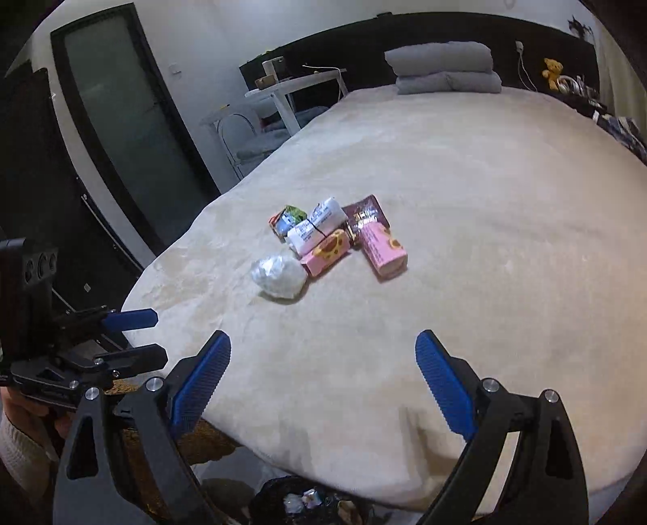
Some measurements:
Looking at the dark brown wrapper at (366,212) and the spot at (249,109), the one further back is the spot at (249,109).
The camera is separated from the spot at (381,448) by 15.3 centimetres.
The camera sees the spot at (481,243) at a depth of 23.8 centimetres.
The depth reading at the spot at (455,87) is 92.6 centimetres.
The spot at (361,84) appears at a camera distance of 146.8 centimetres.
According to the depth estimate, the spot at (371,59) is 129.2 centimetres from the camera.
